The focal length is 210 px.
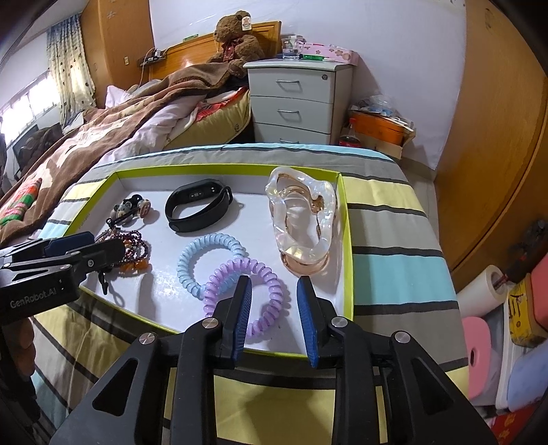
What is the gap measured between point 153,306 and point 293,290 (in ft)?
0.349

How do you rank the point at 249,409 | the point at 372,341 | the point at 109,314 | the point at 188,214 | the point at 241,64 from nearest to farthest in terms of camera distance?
the point at 372,341, the point at 249,409, the point at 109,314, the point at 188,214, the point at 241,64

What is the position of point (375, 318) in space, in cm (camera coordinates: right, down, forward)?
(7.1, 6.1, 12.4)

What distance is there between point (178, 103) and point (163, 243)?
2.486 feet

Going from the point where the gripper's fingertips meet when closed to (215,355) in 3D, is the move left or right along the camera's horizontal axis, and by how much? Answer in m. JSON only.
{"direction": "left", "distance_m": 0.022}

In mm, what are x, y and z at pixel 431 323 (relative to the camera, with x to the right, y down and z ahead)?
(119, 70, 113)

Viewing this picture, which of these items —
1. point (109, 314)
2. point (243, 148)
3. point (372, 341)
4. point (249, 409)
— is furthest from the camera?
point (243, 148)

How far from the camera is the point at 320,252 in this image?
0.416 feet

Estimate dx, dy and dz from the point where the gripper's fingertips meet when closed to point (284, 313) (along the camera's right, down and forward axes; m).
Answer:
(0.007, 0.019, 0.003)

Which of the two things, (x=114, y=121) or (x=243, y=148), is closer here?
(x=243, y=148)

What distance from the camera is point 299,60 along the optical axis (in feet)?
2.370

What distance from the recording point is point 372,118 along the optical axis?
84.6cm

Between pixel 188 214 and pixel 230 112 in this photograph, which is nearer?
pixel 188 214

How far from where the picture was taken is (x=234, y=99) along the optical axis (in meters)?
0.830

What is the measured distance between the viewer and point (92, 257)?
0.105 m

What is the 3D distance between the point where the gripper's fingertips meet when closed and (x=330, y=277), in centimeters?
4.4

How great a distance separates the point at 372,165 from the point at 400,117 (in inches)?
41.36

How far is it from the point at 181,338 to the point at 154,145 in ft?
2.190

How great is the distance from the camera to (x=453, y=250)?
1.834 ft

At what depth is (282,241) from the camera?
131 millimetres

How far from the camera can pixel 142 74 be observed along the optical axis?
1.337m

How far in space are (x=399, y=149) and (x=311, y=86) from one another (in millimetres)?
529

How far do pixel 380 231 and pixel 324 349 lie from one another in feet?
0.453

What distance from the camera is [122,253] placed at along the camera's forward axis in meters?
0.134

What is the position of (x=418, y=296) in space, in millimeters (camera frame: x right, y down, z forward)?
(113, 52, 129)

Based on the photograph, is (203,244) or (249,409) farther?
(203,244)

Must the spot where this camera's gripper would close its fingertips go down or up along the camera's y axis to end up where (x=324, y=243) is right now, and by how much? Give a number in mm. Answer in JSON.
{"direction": "up", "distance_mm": 28}
